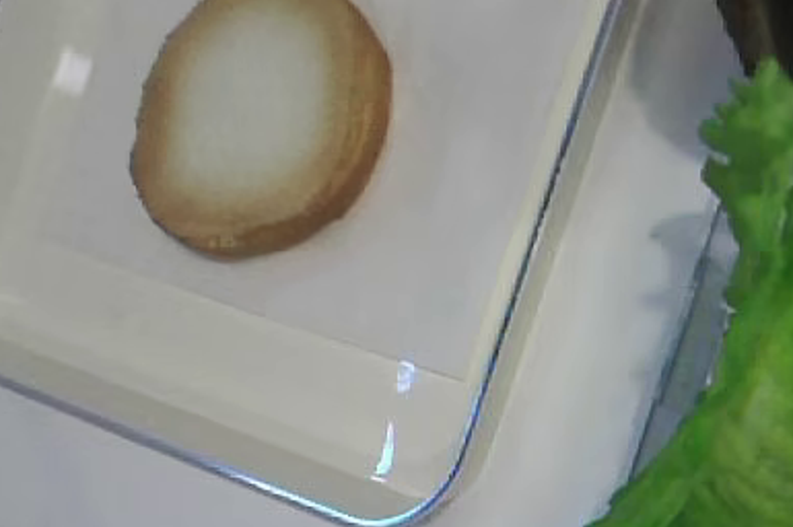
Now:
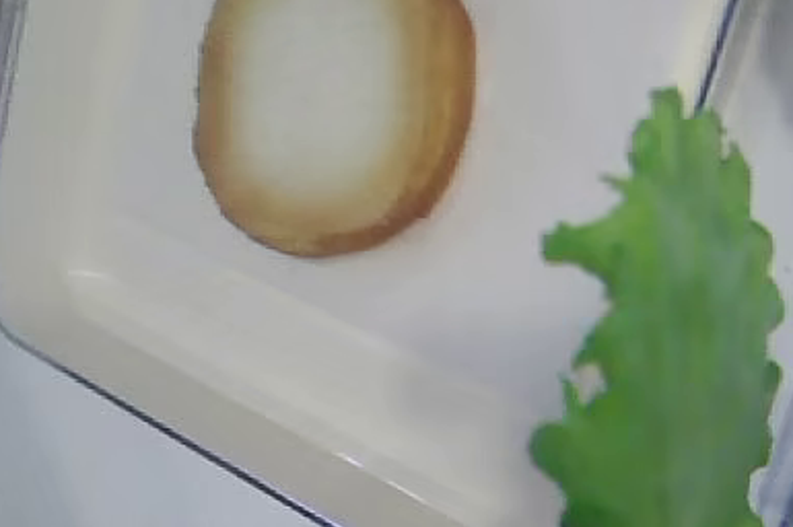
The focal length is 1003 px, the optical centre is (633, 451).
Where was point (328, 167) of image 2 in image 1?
[257, 171]
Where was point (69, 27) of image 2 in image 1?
[15, 78]
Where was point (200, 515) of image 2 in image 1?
[100, 511]
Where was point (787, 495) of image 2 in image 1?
[657, 419]
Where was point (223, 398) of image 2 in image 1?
[135, 394]
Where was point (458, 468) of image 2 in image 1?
[363, 432]
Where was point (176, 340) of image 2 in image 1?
[91, 348]
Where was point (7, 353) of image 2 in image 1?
out of view
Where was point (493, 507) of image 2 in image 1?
[395, 463]
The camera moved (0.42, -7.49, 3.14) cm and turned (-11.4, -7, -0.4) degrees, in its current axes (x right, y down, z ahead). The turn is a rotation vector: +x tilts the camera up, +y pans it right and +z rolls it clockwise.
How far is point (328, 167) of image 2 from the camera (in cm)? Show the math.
Same point in image 1: (257, 171)
Lens distortion: small
Corrected for the turn = (257, 171) rotated by (11.4, 7, 0.4) degrees = (371, -46)
Disparity in y = -46 - 167 = -213 px
Pixels from centre = -46 - 451 = -497 px
Depth = (focal length × move down - pixels from centre × move ahead) / disparity = (1003 × (-7.49) - (-497) × 3.14) / (-213) = (-7512.47 - (-1560.58)) / (-213) = -5951.89 / (-213) = 27.9 cm
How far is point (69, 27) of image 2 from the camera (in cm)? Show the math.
Same point in image 1: (15, 78)
Lens distortion: small
Corrected for the turn = (15, 78) rotated by (11.4, 7, 0.4) degrees = (126, -139)
Disparity in y = -139 - 27 = -166 px
Pixels from centre = -139 - 451 = -590 px
Depth = (focal length × move down - pixels from centre × move ahead) / disparity = (1003 × (-7.49) - (-590) × 3.14) / (-166) = (-7512.47 - (-1852.6)) / (-166) = -5659.87 / (-166) = 34.1 cm
